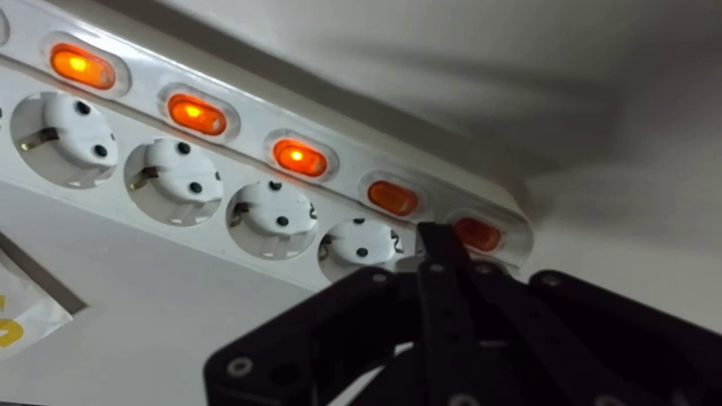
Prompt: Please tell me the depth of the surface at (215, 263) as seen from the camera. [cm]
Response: 23.4 cm

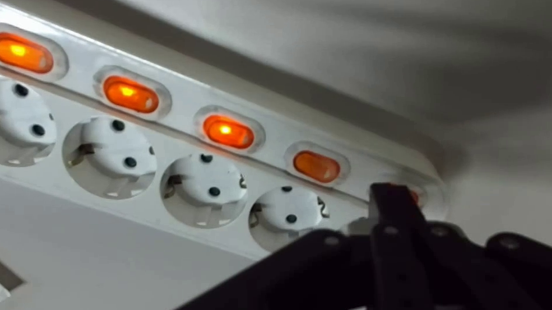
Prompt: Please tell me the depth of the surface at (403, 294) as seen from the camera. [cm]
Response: 8.9 cm

